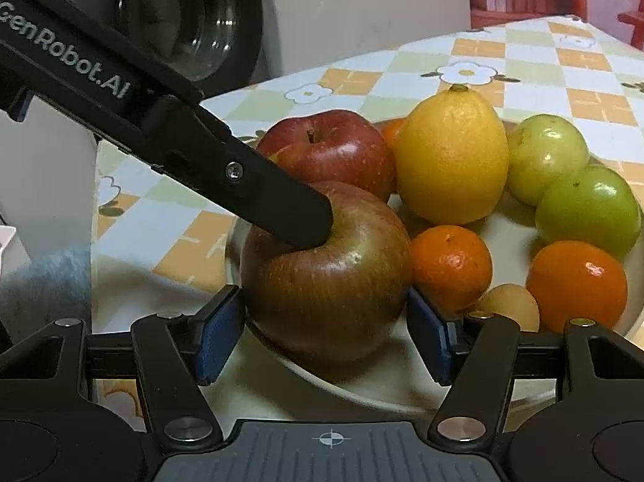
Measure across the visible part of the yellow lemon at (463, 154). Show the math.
Physical size ~ 5.2 cm
Endpoints: (395, 154), (508, 154)
Apparent size = 508 - 395 = 113 px
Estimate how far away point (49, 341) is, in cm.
7.4
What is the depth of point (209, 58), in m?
1.121
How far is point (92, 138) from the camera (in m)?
0.906
